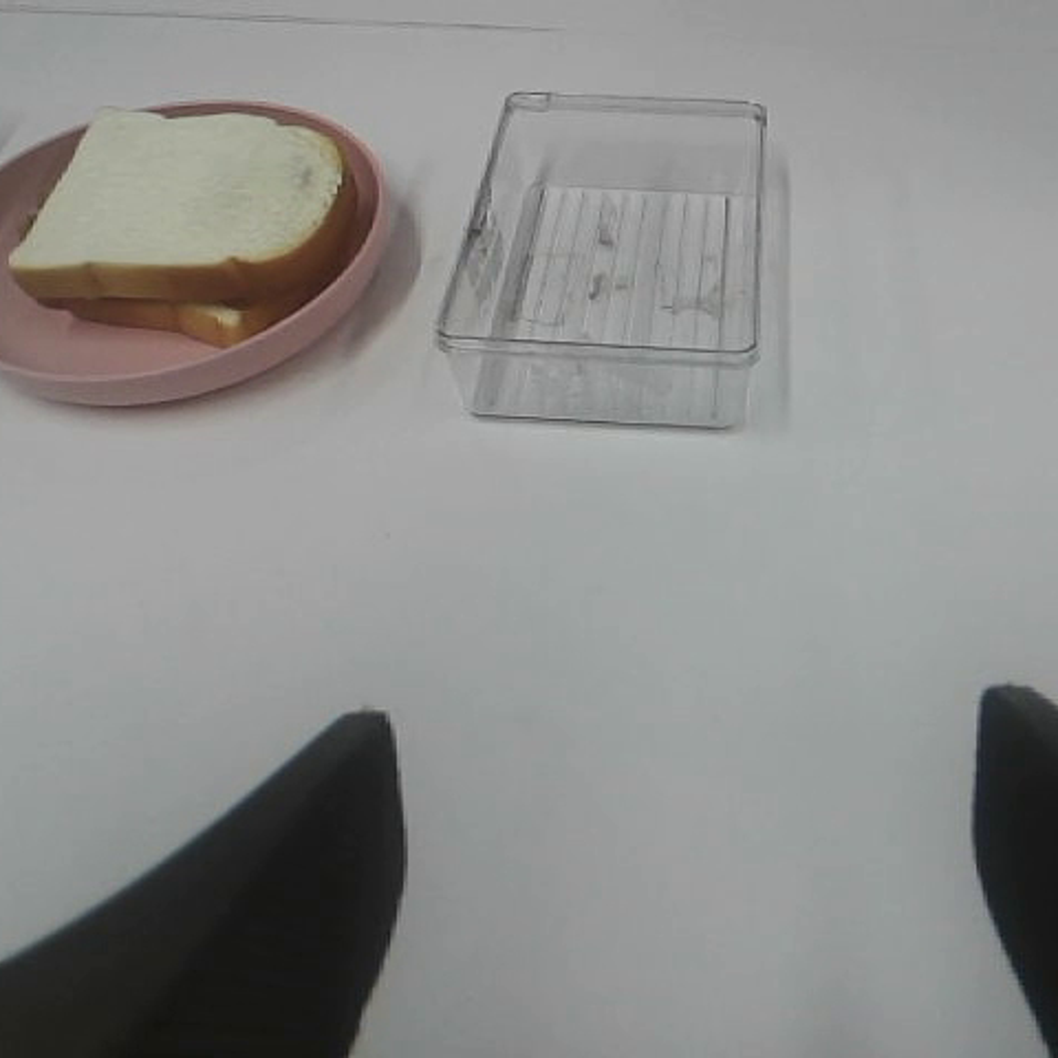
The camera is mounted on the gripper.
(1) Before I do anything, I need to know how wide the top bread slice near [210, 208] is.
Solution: My estimate is 5.0 inches.
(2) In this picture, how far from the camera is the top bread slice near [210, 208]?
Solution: The camera is 19.1 inches from the top bread slice near [210, 208].
